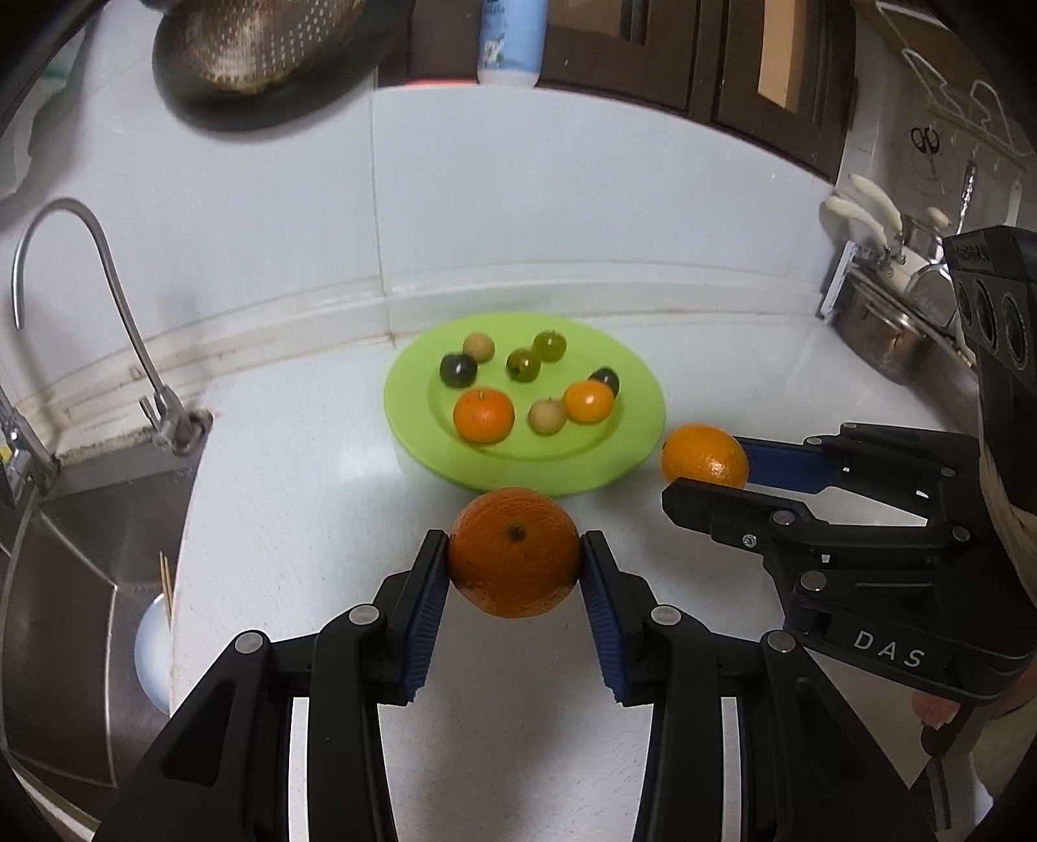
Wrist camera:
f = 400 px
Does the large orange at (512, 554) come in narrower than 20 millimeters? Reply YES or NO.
NO
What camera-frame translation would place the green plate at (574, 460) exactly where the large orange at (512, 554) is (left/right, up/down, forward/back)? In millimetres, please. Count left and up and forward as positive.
[+41, -16, -164]
